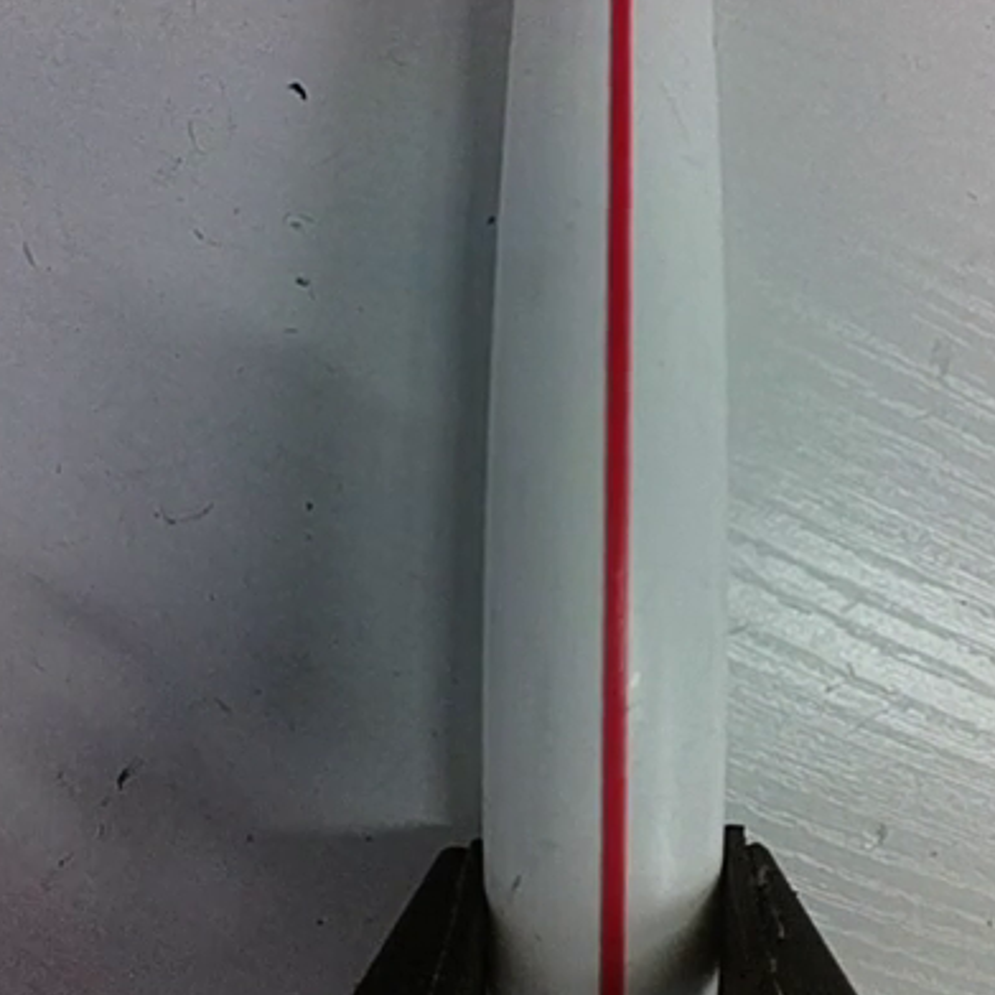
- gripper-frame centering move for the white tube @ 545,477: 7 millimetres to the left; 49 millimetres up.
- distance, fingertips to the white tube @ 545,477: 50 millimetres.
